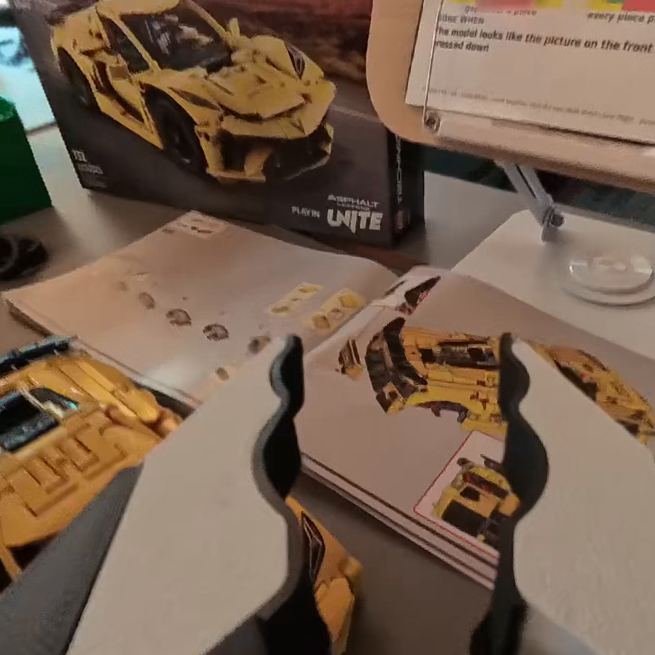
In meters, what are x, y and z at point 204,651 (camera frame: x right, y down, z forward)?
(-0.014, 0.037, 0.063)

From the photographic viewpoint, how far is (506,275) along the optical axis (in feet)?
1.48

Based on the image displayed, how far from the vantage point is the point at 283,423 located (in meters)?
0.10

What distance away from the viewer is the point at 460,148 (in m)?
0.37

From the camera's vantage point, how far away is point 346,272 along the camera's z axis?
1.500ft

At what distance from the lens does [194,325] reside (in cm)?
45.3

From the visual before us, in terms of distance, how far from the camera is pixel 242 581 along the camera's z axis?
2.83 inches

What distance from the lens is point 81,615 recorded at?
0.229 feet

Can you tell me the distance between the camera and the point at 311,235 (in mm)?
559

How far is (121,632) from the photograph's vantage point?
0.220ft
